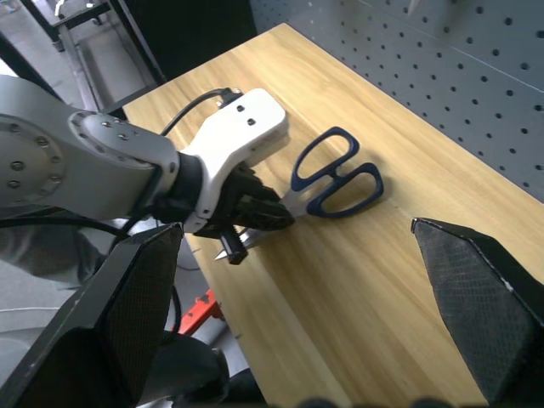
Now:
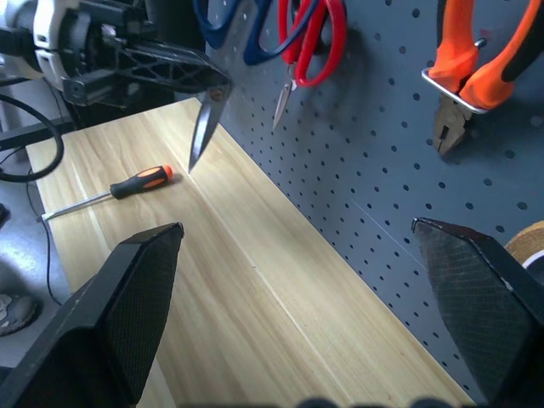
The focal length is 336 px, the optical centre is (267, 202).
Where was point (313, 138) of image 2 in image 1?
[476, 22]
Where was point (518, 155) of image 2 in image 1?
out of view
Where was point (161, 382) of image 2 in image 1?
[310, 350]
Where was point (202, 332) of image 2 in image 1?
[348, 288]
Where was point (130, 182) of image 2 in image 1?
hidden
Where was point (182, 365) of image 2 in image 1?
[331, 326]
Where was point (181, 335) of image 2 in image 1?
[323, 291]
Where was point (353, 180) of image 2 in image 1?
out of view
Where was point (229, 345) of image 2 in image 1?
[383, 302]
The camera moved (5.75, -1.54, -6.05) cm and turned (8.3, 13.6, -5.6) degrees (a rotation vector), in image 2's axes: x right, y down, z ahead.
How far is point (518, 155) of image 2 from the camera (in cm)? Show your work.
Same point in image 1: out of view, so can't triangulate
Estimated depth ~ 20.7 cm
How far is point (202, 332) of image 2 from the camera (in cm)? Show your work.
Same point in image 1: (348, 288)
Lens distortion: small
Without the rotation = (348, 288) rotated by (-8.3, -13.6, 5.6) degrees = (257, 343)
Disparity in x = 257 - 202 = 55 px
Pixels from centre = 257 - 267 = -10 px
Depth = (focal length * move right - pixels from centre * move ahead) / disparity = (336 * 5.75 - (-10) * (-6.05)) / 55 = (1932 - 60.5) / 55 = 1871.5 / 55 = 34.0 cm
